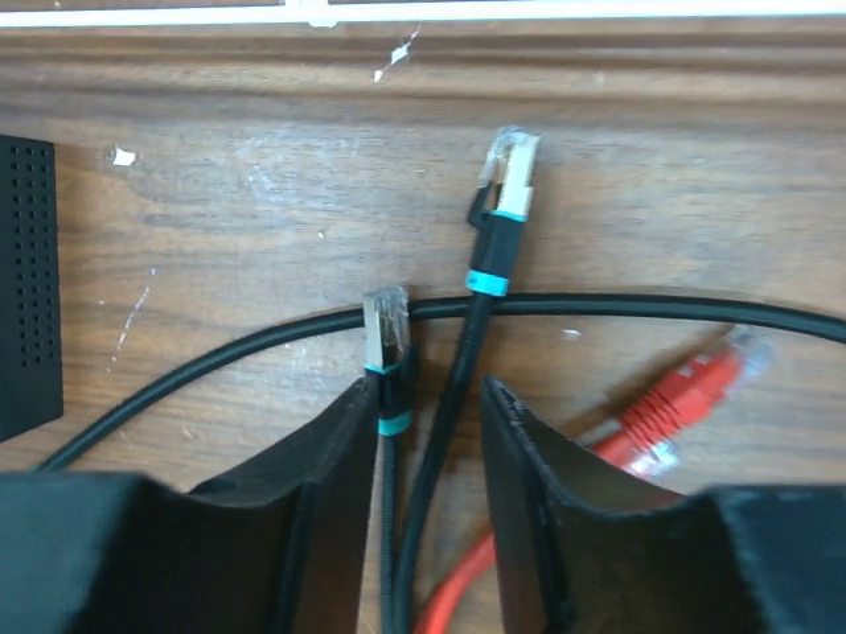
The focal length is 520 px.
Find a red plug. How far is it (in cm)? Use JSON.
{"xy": [697, 386], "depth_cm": 13.5}
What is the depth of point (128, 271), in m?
0.18
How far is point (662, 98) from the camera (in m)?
0.14
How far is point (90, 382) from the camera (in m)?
0.19
